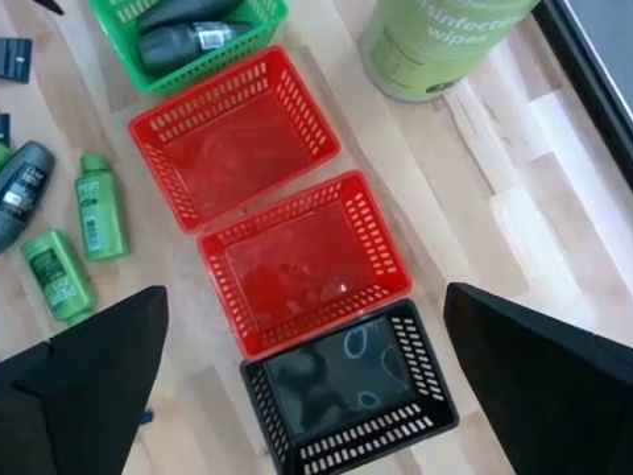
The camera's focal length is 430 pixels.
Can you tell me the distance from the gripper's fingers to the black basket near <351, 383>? 32.0 centimeters.
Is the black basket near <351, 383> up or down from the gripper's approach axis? Down.
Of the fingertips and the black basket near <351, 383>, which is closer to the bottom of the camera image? The black basket near <351, 383>.
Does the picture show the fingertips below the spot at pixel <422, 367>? No.
